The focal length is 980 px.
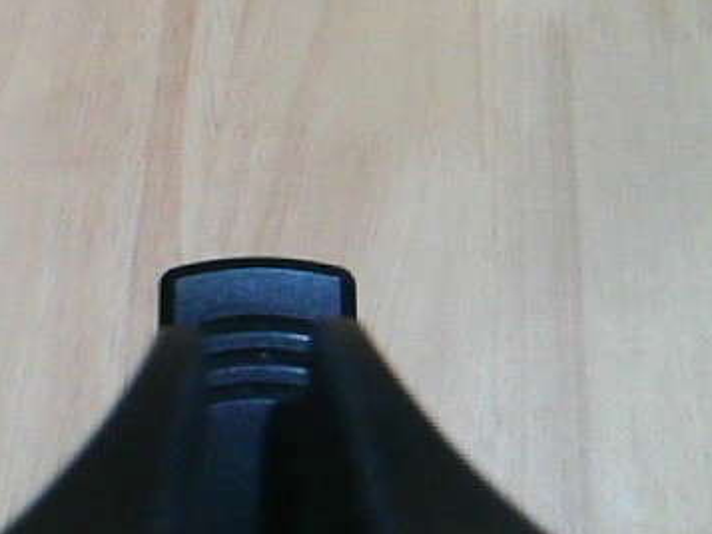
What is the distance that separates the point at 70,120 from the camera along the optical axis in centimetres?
27.6

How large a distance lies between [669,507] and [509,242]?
0.234 ft

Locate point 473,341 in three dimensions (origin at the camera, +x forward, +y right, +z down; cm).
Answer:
(25.4, 2.9, 1.8)

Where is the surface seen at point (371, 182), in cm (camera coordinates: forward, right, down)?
(27.1, 0.4, -2.3)

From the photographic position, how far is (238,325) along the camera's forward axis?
0.144m

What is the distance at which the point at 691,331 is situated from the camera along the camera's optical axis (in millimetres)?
258

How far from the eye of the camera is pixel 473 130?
11.01 inches

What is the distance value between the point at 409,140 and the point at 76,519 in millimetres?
211

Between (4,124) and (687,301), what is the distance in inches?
7.50

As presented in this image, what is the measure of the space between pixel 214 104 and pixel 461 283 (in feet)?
0.286

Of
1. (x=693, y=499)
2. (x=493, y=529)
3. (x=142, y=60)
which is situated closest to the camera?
(x=493, y=529)

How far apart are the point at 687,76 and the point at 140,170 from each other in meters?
0.159

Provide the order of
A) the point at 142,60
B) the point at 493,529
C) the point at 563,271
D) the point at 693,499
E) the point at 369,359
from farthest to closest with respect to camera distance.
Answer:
the point at 142,60, the point at 563,271, the point at 693,499, the point at 369,359, the point at 493,529

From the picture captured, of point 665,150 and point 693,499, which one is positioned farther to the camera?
point 665,150

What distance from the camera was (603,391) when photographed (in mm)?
250

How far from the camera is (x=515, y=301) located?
0.849 feet

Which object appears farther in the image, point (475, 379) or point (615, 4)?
point (615, 4)

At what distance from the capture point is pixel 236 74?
285mm

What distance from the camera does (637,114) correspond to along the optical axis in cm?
28.5

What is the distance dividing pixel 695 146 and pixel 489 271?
0.071m

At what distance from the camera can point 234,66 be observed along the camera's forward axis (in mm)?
286

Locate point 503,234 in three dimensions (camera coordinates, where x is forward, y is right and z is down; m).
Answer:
(0.267, 0.039, -0.009)

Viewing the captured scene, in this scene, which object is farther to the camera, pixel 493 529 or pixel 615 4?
pixel 615 4
